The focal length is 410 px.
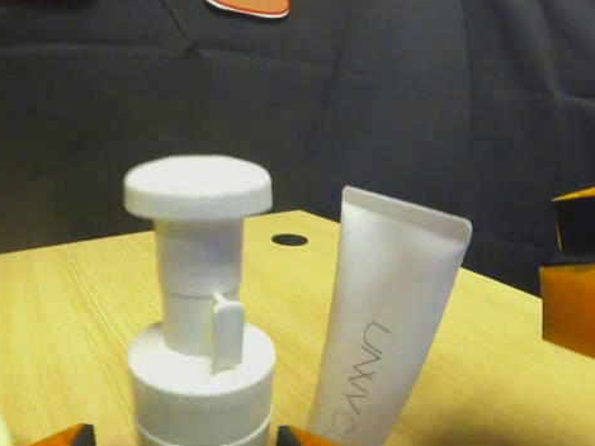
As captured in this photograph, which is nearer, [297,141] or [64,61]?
[64,61]

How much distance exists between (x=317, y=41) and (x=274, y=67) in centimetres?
5.7

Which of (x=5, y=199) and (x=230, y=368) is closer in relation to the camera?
(x=230, y=368)

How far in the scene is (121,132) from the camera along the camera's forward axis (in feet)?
0.790

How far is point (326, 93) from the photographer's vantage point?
347 mm

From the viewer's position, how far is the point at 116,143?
0.794ft

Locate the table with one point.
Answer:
[10,303]

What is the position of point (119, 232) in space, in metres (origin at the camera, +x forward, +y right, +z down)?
(0.272, -0.127, 0.006)

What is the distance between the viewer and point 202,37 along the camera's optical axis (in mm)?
251

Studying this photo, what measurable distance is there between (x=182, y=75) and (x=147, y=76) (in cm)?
2.5

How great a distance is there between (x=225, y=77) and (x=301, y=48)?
81 mm

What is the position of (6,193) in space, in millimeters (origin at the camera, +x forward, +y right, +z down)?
(202, -175, -26)

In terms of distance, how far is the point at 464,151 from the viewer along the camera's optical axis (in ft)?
1.729

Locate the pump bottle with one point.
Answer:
(201, 354)

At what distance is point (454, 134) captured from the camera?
518 millimetres

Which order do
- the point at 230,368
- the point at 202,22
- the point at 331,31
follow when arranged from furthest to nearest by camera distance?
the point at 331,31, the point at 202,22, the point at 230,368

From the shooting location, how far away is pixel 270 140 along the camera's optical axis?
1.071ft

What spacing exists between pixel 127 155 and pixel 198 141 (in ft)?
0.178

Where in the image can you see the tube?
(387, 333)

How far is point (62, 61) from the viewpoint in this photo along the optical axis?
19.5 cm
